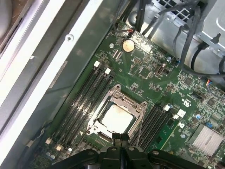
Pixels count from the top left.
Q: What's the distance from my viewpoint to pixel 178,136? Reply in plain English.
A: The camera is 25.5 centimeters from pixel 178,136.
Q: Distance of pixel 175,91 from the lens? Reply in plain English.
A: About 24.8 centimeters.
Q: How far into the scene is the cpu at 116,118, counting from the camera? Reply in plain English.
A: Its depth is about 23.8 centimeters.
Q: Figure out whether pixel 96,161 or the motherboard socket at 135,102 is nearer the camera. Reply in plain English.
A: The closer one is pixel 96,161.
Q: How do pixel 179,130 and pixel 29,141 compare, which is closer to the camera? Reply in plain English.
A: That would be pixel 29,141.
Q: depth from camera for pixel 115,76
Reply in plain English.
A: I'd say 24.0 centimeters.
